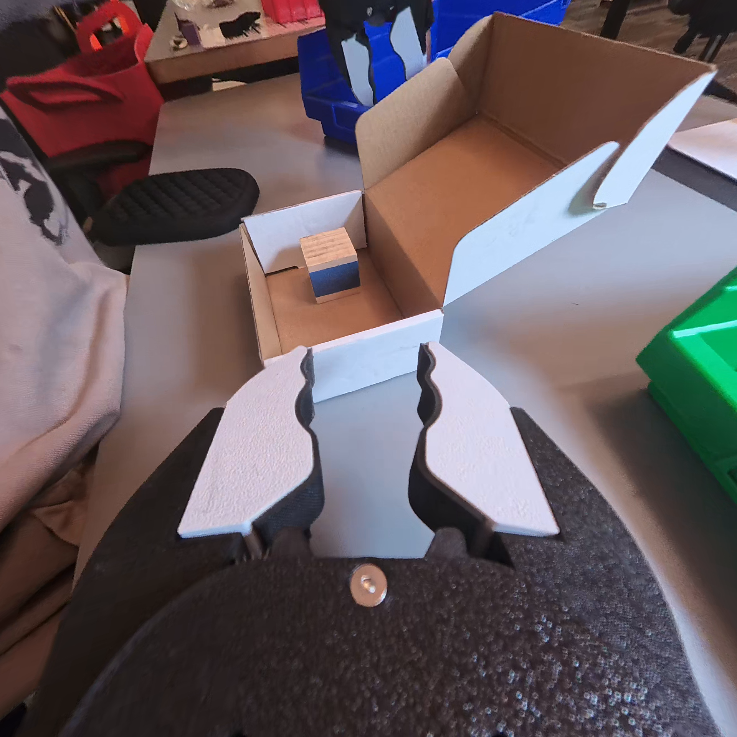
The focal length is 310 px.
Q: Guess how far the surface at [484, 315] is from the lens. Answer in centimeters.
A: 24.2 cm.
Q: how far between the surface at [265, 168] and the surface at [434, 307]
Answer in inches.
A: Estimated: 14.8 in.
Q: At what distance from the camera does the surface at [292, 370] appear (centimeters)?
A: I'd say 10.9 cm.
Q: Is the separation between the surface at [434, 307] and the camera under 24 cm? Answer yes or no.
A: Yes.
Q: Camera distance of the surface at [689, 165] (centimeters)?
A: Roughly 33.1 cm from the viewpoint.
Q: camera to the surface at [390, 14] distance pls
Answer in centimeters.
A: The depth is 31.1 cm.
